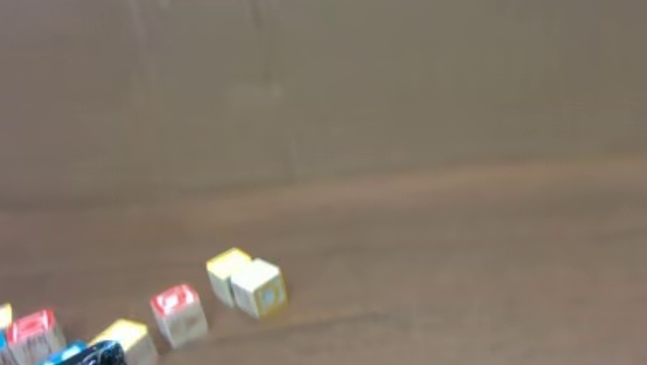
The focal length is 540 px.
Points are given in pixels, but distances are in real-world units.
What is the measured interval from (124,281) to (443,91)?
1.242ft

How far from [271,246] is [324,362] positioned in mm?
180

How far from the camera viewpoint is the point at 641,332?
334 millimetres

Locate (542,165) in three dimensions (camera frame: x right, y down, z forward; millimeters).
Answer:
(246, -19, 580)

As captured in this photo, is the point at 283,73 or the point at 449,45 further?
the point at 283,73

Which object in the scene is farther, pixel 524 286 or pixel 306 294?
pixel 306 294

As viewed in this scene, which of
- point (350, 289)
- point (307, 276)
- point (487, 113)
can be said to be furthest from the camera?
point (487, 113)

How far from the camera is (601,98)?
1.819 feet

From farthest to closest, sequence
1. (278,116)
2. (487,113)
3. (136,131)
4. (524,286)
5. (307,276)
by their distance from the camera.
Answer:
1. (136,131)
2. (278,116)
3. (487,113)
4. (307,276)
5. (524,286)

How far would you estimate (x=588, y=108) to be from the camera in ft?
1.84

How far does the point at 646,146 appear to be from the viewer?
1.857 ft

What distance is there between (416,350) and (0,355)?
0.985 ft

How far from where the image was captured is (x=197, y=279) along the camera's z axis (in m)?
0.51

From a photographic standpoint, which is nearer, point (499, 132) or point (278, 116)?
point (499, 132)

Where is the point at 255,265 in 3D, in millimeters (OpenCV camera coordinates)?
(-54, 67, 448)

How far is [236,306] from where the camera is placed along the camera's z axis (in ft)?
1.49

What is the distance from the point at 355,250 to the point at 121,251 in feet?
0.84

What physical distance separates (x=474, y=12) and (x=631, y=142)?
23.2 cm

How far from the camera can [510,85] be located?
569mm

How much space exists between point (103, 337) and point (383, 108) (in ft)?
1.19

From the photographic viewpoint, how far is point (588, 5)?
1.711 ft

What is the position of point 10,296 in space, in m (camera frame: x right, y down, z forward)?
(-0.295, 0.108, 0.544)

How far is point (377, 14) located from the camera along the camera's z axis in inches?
22.33
